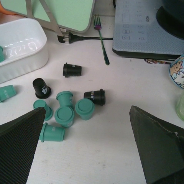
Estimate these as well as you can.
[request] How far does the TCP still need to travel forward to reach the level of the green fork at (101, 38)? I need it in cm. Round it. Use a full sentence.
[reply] For the fingertips to be even with the green fork at (101, 38), the arm must advance 33 cm.
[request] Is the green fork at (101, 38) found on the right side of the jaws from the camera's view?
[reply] yes
